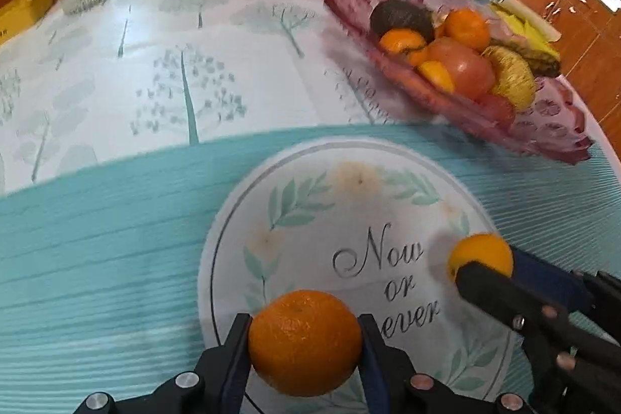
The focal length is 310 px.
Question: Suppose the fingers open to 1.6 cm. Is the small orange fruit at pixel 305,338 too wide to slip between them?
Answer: Yes.

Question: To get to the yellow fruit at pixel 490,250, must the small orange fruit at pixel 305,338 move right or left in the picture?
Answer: right

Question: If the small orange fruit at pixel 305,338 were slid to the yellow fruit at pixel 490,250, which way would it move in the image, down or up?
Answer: up

